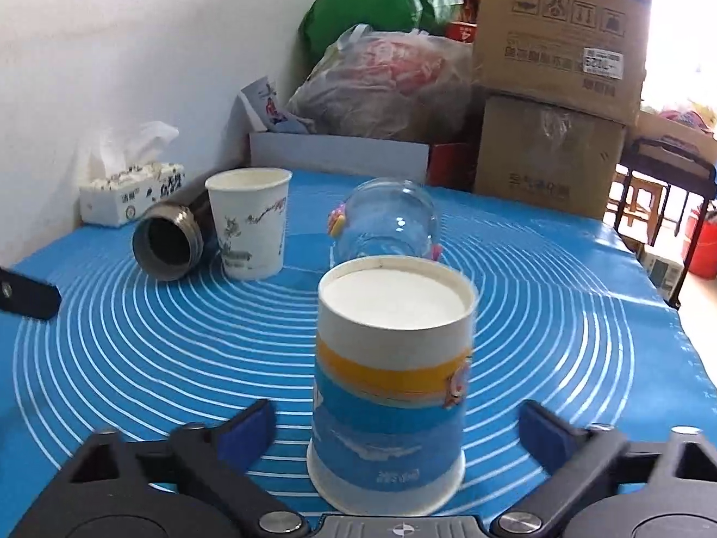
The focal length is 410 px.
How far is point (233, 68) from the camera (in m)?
0.620
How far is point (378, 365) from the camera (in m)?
0.118
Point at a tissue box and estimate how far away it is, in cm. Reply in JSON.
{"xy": [113, 202], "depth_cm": 38.1}
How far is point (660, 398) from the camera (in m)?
0.224
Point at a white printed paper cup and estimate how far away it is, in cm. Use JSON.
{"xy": [394, 317], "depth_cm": 11.6}
